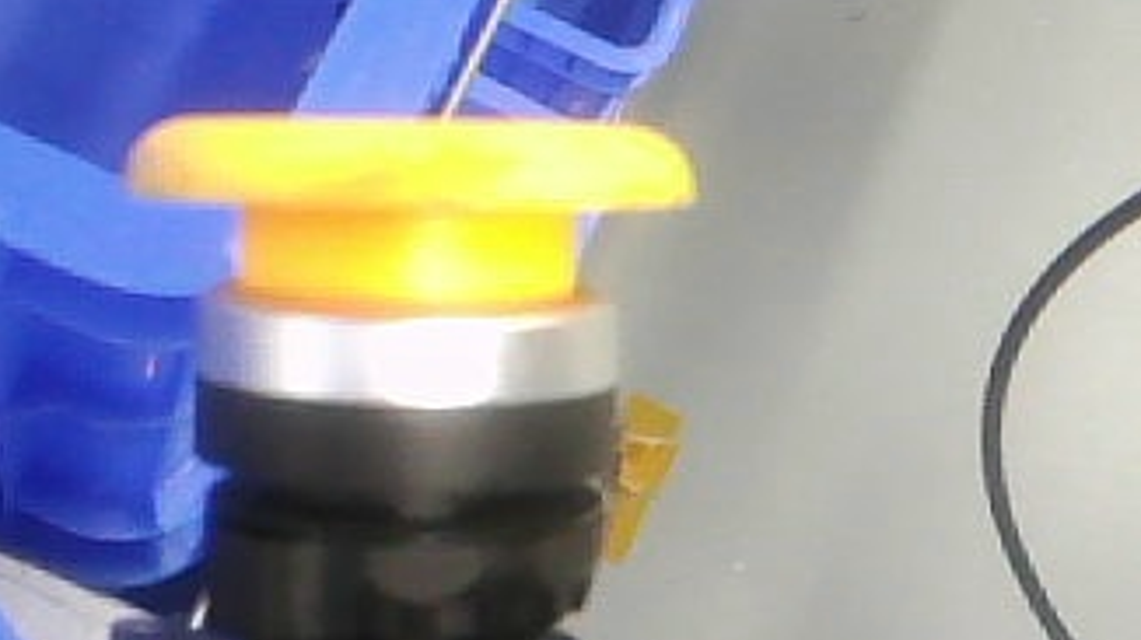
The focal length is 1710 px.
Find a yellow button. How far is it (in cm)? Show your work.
Location: (372, 211)
Endpoints: (408, 307), (412, 121)
Span in pixels = √((412 - 408)² + (307 - 121)²) = 186 px
Physical span ≈ 1.2 cm
Depth = focal length · physical span / span in pixels = 1710 · 1.2 / 186 = 11.0 cm
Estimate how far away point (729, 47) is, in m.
1.43
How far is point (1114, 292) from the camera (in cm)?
136.5
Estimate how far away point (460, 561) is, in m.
0.11
